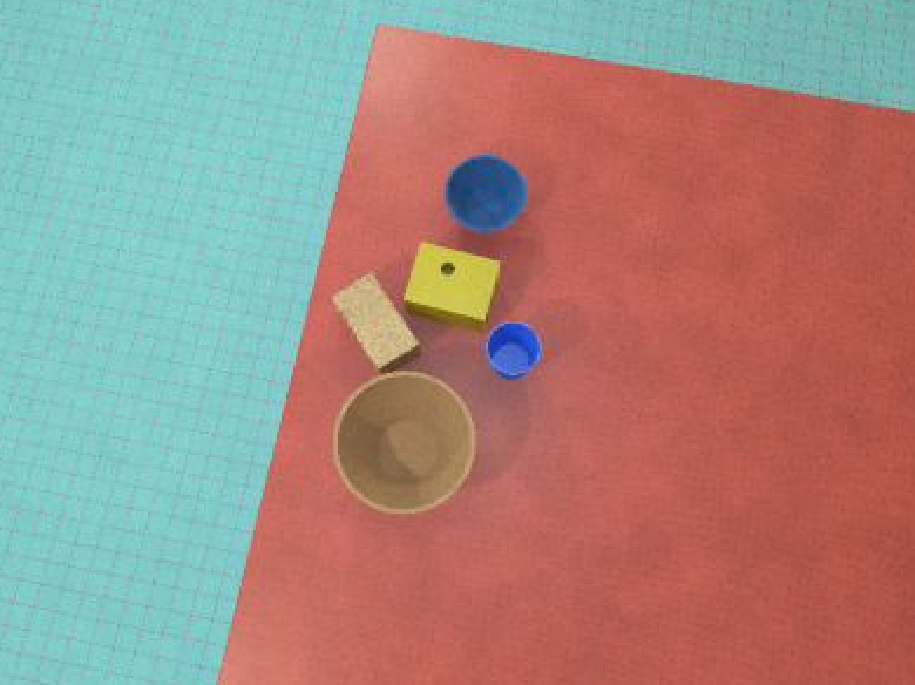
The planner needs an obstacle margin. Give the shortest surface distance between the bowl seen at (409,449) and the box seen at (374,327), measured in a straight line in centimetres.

2 cm.

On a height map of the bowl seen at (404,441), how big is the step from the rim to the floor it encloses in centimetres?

7 cm.

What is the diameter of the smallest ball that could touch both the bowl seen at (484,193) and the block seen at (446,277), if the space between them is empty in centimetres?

3 cm.

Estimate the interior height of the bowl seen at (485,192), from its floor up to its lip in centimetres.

4 cm.

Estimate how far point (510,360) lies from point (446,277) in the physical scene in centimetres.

12 cm.

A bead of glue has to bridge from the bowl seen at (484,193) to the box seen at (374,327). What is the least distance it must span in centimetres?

11 cm.

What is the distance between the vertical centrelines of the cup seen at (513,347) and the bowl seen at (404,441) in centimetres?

15 cm.

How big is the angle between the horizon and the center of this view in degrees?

76 deg.

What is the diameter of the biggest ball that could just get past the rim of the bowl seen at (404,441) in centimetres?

14 cm.

